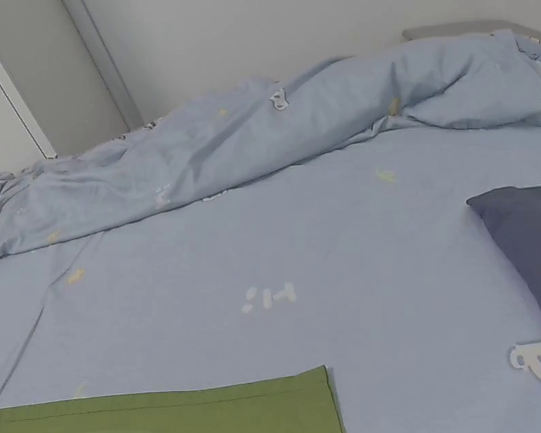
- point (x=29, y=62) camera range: 41.5 inches.
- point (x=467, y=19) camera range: 48.7 inches.
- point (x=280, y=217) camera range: 16.8 inches.
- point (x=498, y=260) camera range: 11.2 inches.
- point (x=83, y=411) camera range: 9.8 inches.
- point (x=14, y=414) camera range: 10.1 inches.
